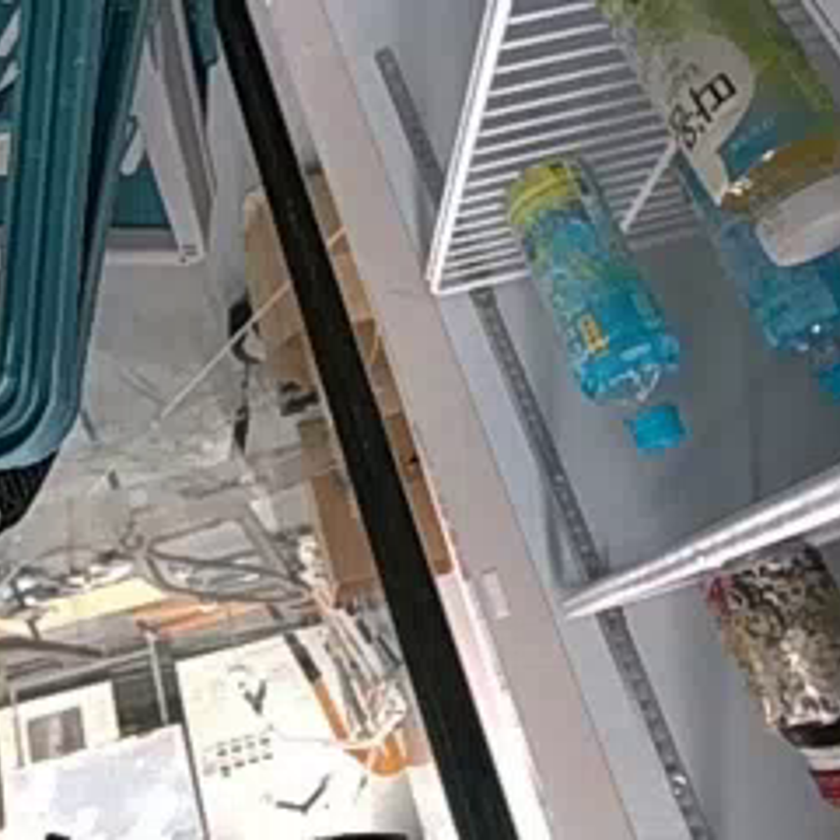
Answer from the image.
the bottle at (621, 341) camera range	45.7 cm
required jaw opening for the bottle at (621, 341)	6.0 cm
longest extent of the bottle at (621, 341)	20.1 cm
